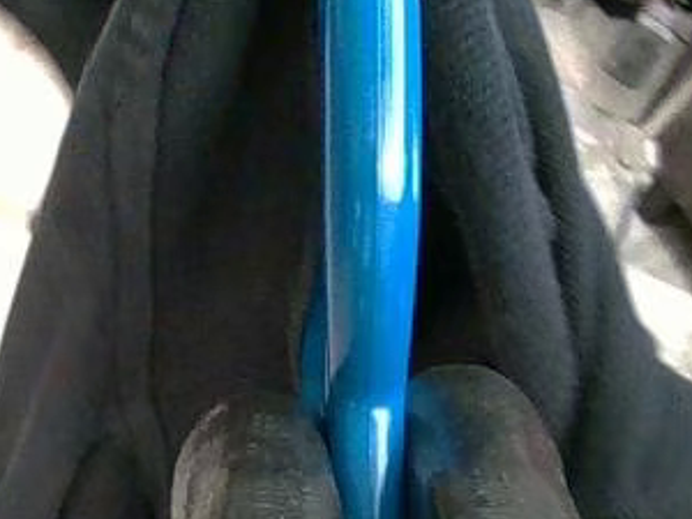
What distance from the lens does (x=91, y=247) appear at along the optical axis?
0.157 metres

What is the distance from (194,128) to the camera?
13.8cm

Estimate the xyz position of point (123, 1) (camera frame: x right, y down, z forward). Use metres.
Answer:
(-0.031, -0.036, 0.135)

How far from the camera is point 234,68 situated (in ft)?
0.439

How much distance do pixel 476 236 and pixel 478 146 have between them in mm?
11

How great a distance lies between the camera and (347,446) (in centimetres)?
8.3

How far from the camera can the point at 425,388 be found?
8.8cm

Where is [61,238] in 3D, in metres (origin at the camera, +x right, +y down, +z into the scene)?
(-0.050, -0.003, 0.163)

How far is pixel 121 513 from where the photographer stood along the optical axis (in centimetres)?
18.1

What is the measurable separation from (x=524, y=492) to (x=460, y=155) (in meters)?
0.054

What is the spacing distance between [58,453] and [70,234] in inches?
1.91

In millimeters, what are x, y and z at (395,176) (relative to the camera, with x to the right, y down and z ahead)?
(5, -8, 90)

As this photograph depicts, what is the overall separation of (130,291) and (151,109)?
0.117ft

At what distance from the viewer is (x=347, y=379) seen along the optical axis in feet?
0.283

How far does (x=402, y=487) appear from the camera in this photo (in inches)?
3.19

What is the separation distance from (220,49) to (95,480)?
0.311 feet

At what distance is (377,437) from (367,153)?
0.027m

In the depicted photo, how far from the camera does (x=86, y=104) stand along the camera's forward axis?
146 mm
